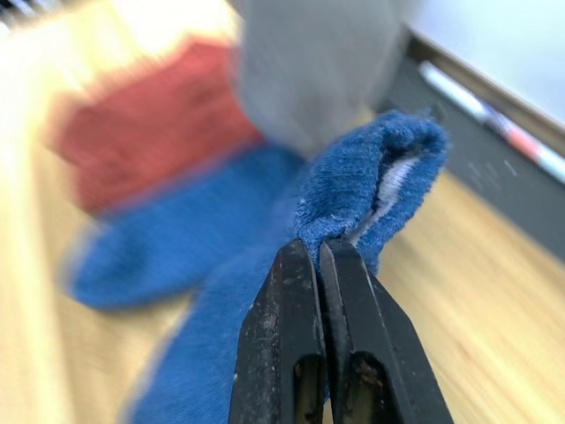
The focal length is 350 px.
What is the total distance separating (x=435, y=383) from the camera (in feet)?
0.185

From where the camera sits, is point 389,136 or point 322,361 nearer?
point 322,361

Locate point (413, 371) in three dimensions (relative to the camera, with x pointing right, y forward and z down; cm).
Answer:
(2.2, 5.7, 2.6)

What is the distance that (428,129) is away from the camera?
0.111 m

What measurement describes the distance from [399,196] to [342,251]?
1.51 inches

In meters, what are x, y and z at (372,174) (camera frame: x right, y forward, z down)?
(0.028, 0.108, -0.013)

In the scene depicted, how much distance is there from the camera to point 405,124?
0.109 meters

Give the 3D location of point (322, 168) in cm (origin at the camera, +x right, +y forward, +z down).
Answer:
(1.2, 10.8, -1.5)

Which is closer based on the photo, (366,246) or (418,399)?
(418,399)

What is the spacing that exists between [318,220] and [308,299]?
0.039 m

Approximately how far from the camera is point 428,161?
0.113 metres

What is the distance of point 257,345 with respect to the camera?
0.063 metres

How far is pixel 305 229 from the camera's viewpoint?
102 mm

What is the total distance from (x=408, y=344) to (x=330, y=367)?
0.015 metres

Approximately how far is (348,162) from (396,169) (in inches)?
0.72

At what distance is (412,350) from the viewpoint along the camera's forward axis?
2.42 inches

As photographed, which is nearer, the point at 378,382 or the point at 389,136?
the point at 378,382

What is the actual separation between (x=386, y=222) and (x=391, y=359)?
2.27 inches

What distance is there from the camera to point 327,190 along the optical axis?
10.7cm

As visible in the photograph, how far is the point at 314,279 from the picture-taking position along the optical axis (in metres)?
0.075

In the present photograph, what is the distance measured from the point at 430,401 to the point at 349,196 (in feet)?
0.208
